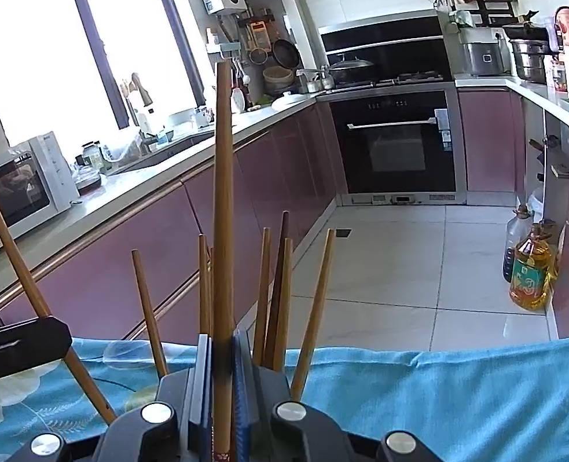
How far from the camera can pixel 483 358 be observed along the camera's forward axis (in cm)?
29.3

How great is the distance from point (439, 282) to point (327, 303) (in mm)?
546

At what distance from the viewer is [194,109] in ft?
6.550

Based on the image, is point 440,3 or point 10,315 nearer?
point 10,315

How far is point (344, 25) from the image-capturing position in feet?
7.537

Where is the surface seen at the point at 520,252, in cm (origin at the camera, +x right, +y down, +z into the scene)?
(96.3, 6.3, 120.2)

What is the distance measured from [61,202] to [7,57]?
90.7cm

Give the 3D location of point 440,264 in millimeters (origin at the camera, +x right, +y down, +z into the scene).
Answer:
(792, 151, 1670)

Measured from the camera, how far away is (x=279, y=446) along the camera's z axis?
0.070 m

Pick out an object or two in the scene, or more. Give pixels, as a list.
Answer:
- microwave (3, 199)

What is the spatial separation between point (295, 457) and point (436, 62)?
8.596 ft

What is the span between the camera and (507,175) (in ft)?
6.274

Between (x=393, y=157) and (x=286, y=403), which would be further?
(x=393, y=157)

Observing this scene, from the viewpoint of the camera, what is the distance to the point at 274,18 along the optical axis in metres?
2.512

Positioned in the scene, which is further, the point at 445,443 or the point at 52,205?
the point at 52,205

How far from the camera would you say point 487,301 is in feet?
4.428

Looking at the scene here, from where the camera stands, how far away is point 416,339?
1.282 m

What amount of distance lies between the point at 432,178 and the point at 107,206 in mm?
1957
